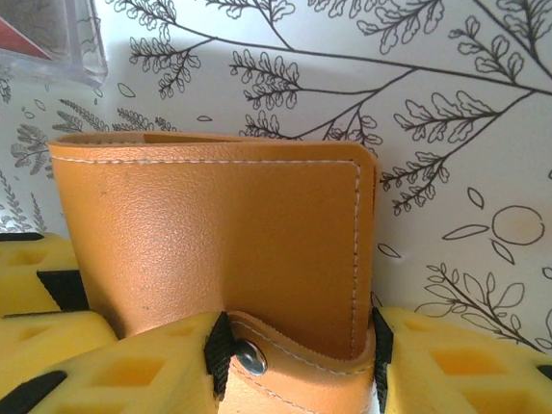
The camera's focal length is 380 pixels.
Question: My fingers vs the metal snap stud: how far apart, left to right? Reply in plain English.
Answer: The left/right displacement of the metal snap stud relative to the tool tip is 1.2 centimeters to the left.

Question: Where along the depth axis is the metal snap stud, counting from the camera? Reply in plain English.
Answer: The camera depth at the metal snap stud is 8.8 centimeters.

